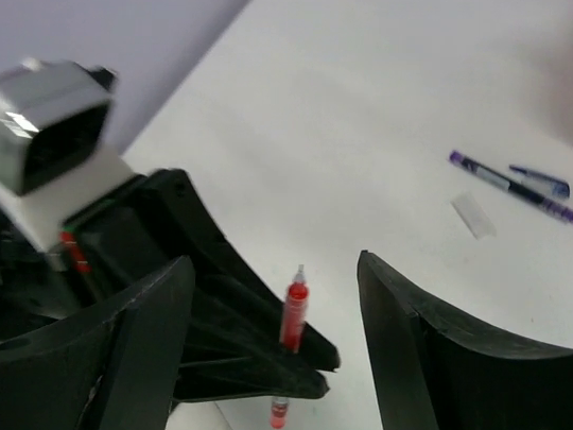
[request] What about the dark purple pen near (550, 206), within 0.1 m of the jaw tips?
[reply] no
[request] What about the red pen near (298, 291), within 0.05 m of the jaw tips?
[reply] yes
